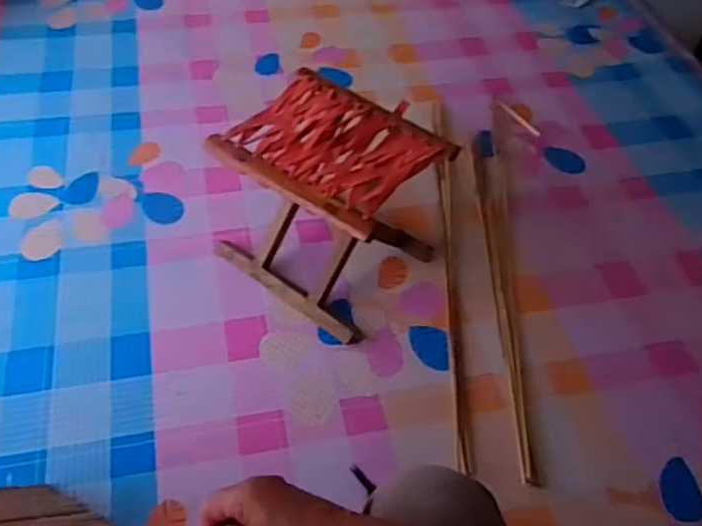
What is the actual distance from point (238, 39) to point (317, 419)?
939 millimetres

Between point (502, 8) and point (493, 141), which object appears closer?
point (493, 141)

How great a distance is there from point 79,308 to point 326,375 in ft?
1.326

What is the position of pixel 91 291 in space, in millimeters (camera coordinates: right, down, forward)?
(-419, 46, 989)

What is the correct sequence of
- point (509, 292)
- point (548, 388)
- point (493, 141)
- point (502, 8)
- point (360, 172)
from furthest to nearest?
1. point (502, 8)
2. point (493, 141)
3. point (509, 292)
4. point (548, 388)
5. point (360, 172)

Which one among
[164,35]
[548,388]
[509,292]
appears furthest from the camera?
[164,35]

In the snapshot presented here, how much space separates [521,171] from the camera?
1.216 m

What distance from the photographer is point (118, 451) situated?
0.839 meters

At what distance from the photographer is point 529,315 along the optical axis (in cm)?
100.9

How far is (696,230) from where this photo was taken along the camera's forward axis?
3.734 feet

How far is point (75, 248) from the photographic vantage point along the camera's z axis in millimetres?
1042

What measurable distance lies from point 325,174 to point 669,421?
61.7 centimetres

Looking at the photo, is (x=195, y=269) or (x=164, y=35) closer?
(x=195, y=269)

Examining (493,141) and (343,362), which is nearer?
(343,362)

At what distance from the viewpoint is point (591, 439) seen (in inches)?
35.63

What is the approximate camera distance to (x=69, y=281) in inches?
39.29

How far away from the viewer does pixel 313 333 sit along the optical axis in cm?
97.1

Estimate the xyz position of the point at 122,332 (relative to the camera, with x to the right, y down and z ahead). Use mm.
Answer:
(-354, 107, 952)

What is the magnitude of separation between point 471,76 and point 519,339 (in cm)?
73.1

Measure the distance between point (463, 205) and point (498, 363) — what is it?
13.03 inches

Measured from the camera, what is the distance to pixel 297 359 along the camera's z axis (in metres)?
0.942

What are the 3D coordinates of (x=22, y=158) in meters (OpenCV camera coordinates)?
(-0.623, -0.198, 1.154)

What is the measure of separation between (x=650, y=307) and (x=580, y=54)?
70.1cm
